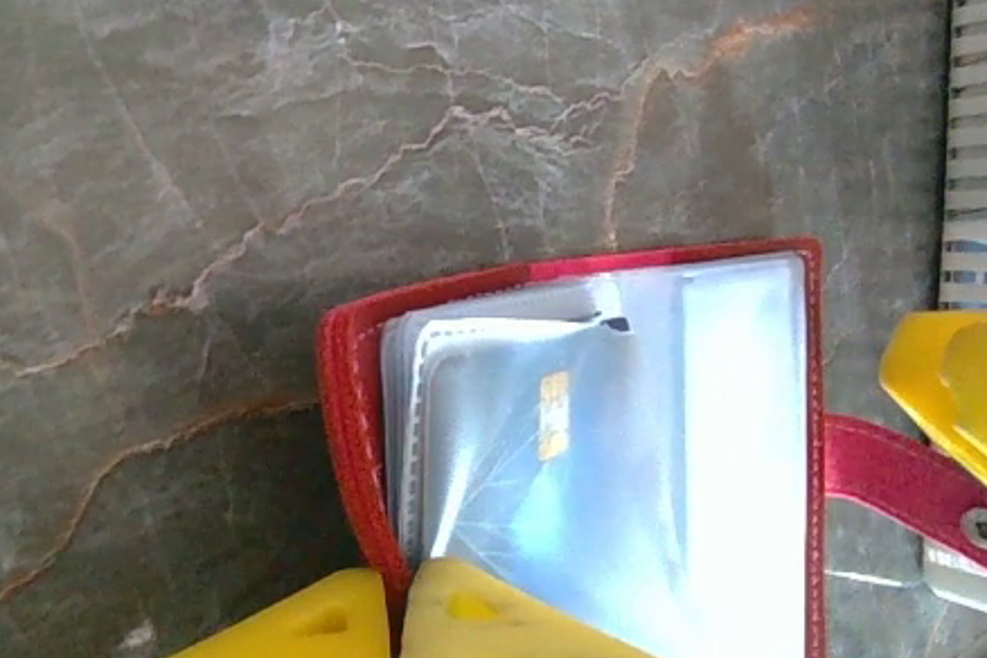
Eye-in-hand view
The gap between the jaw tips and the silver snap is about 13.7 cm.
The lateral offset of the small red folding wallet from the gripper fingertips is 9.9 cm to the right.
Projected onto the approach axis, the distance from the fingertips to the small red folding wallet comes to 8.9 cm.
